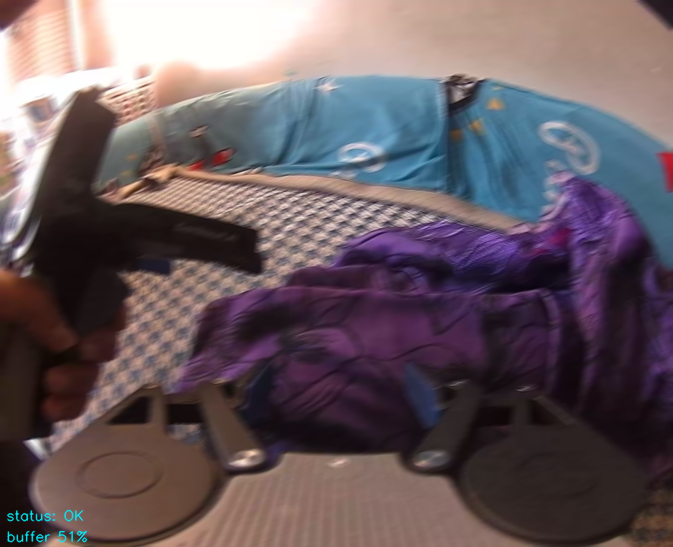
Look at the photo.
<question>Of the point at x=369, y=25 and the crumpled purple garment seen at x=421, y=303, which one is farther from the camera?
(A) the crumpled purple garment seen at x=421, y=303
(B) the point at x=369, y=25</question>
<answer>(B)</answer>
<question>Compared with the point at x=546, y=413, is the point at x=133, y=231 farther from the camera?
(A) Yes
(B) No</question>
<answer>(A)</answer>
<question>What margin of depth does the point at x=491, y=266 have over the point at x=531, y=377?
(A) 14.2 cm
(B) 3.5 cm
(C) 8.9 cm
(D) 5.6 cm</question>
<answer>(D)</answer>
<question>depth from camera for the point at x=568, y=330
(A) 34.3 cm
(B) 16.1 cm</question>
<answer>(B)</answer>
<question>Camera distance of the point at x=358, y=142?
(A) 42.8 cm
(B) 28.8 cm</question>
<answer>(A)</answer>
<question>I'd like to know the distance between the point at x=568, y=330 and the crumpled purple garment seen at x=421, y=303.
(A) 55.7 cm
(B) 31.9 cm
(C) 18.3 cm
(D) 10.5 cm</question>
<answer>(D)</answer>
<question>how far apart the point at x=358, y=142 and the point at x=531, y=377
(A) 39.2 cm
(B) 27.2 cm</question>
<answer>(A)</answer>
